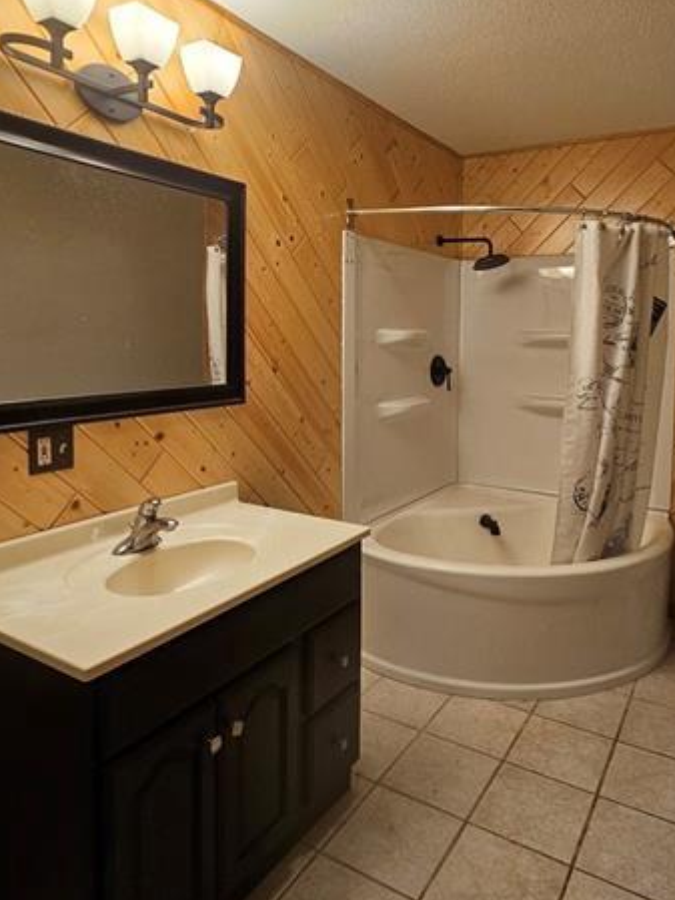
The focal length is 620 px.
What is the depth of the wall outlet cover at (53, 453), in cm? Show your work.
Opposite edges: (50, 425), (50, 473)
Real size ≈ 11.8 cm
Size in the image = 473 - 425 = 48 px
Depth = focal length × real size / size in the image = 620 × 11.8 / 48 = 152.4 cm
